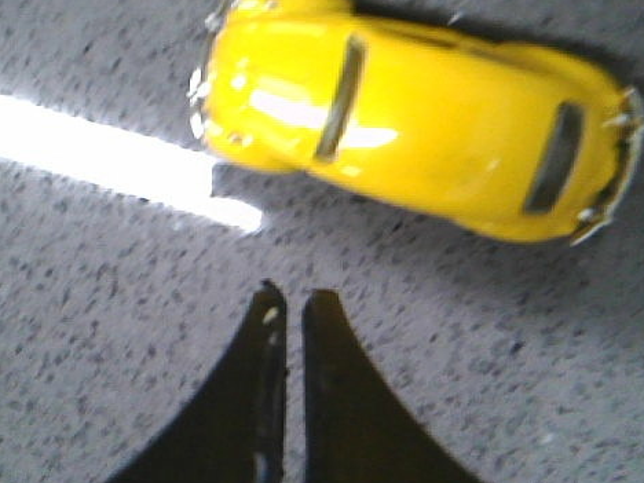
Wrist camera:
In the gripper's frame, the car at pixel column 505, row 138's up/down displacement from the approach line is 22 millimeters up.
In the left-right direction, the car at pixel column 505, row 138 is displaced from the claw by 49 millimeters to the right.
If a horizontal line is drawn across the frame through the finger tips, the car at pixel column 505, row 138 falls above it.
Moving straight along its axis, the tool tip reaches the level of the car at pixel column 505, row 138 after 45 millimeters.
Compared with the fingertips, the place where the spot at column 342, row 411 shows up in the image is lower.
